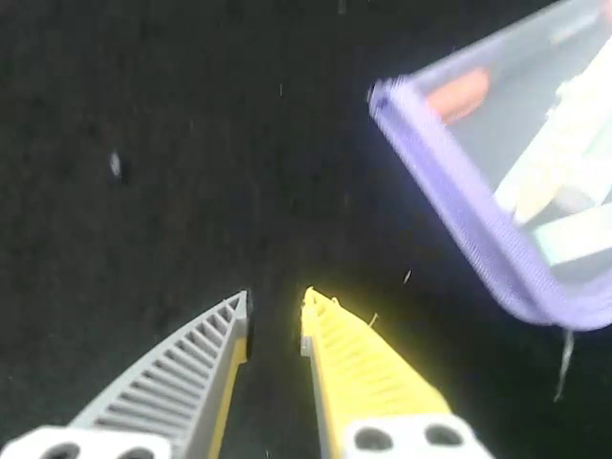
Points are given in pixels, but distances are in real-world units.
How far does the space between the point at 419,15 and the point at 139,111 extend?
145 millimetres

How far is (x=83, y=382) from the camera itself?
6.78 inches

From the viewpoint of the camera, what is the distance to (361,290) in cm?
17.9

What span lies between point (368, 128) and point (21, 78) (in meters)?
0.167

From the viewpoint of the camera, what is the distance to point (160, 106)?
0.203 meters

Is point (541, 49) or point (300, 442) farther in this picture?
point (541, 49)

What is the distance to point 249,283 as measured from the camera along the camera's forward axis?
0.181 metres

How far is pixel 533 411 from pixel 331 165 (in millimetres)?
126

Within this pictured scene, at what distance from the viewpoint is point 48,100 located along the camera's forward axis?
20.5 centimetres

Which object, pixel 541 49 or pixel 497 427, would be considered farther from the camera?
pixel 541 49

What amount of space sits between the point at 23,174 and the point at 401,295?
0.571 feet

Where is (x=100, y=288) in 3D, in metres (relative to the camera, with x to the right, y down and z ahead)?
(-0.081, 0.027, 0.181)

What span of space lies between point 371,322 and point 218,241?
72mm

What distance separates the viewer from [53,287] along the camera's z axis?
18.3cm

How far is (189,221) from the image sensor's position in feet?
0.617

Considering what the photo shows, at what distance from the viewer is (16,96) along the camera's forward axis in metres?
0.206

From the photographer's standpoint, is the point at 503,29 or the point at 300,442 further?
the point at 503,29

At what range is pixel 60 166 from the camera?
0.196 meters

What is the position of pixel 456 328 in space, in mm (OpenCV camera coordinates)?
(65, 42, 175)

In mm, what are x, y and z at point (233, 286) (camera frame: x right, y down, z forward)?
(-26, 26, 181)

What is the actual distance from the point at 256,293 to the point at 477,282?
0.092 metres
